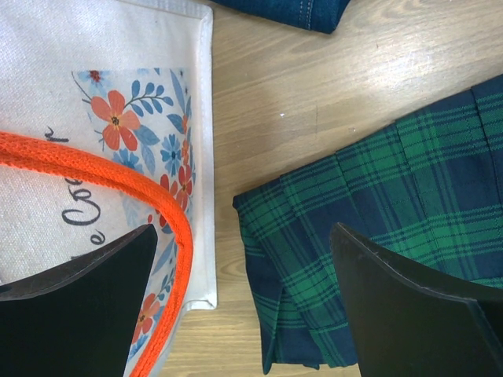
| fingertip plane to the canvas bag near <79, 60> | 3.1 in |
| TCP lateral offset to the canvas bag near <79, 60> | left: 3.4 in |
